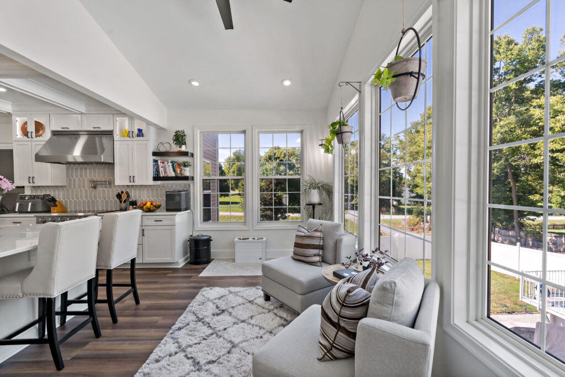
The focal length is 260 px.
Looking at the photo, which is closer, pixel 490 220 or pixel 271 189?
pixel 490 220

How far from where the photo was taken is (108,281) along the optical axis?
8.46 ft

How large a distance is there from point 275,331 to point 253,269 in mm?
1892

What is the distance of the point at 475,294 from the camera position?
132cm

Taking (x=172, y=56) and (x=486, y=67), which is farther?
(x=172, y=56)

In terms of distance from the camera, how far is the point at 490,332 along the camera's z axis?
1.19 metres

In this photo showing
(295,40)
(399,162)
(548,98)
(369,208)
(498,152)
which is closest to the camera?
(548,98)

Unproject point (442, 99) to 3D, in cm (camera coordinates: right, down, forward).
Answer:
(85, -47, 139)

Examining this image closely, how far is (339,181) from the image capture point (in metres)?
4.27

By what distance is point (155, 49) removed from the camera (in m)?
3.53

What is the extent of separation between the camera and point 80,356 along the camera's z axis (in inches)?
80.6

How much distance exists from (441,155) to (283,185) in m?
3.64

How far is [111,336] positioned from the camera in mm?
2326

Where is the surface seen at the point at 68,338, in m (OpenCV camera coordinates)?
(-1.84, 1.29, 2.26)

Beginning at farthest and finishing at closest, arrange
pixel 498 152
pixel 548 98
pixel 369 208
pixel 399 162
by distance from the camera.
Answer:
pixel 369 208
pixel 399 162
pixel 498 152
pixel 548 98

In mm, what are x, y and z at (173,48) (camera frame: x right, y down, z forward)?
(-1466, -1878, 3525)

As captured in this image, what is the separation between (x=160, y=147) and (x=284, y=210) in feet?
8.38

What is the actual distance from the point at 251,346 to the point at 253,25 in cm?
342

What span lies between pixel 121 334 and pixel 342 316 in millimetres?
2157

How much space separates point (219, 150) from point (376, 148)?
319 centimetres

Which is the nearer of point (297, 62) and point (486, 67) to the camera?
point (486, 67)

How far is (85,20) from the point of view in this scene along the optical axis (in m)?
2.85

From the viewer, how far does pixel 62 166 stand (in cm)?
450
